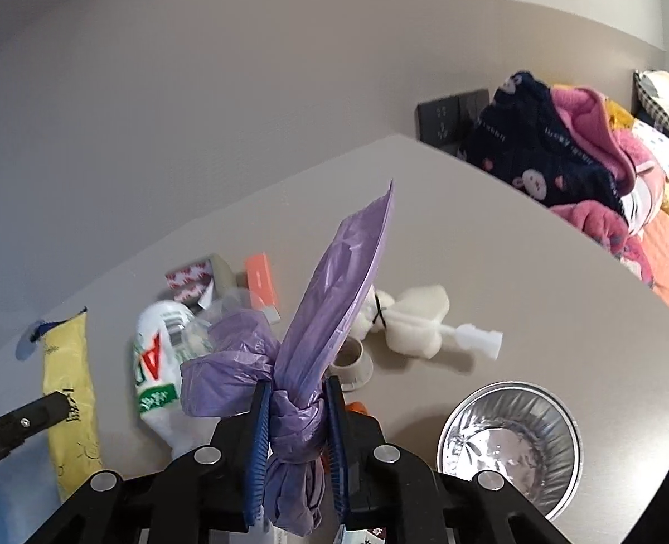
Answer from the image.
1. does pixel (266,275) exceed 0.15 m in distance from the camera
Yes.
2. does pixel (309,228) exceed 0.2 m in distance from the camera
Yes.
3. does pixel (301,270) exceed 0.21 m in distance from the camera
Yes.
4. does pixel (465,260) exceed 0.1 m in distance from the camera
Yes.
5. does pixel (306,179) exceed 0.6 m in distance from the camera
No.
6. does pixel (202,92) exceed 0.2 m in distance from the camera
Yes.
